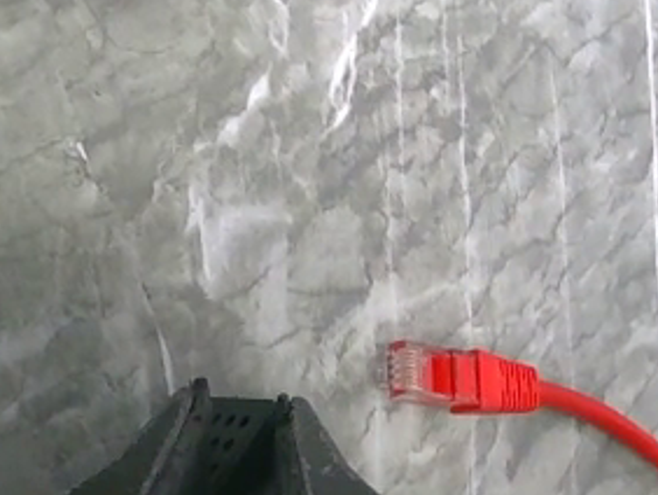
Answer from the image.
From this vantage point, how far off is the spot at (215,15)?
Roughly 184 millimeters from the viewpoint.
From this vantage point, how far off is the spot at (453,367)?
Roughly 201 millimeters from the viewpoint.
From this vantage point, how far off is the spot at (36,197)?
Roughly 157 millimeters from the viewpoint.
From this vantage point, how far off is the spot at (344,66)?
Roughly 201 millimeters from the viewpoint.
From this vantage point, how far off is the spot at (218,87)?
Roughly 182 millimeters from the viewpoint.
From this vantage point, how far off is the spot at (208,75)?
Roughly 181 millimeters from the viewpoint.
